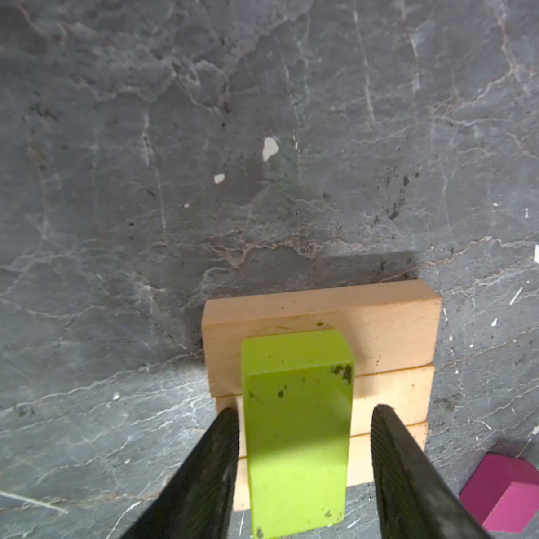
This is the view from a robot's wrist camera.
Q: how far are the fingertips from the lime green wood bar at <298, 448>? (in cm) 0.9
